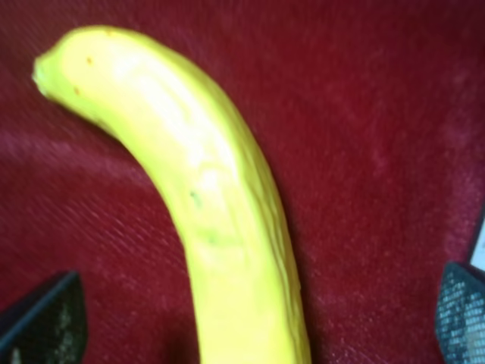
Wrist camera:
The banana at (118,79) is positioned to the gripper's left.
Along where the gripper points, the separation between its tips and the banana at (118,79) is 47 millimetres.
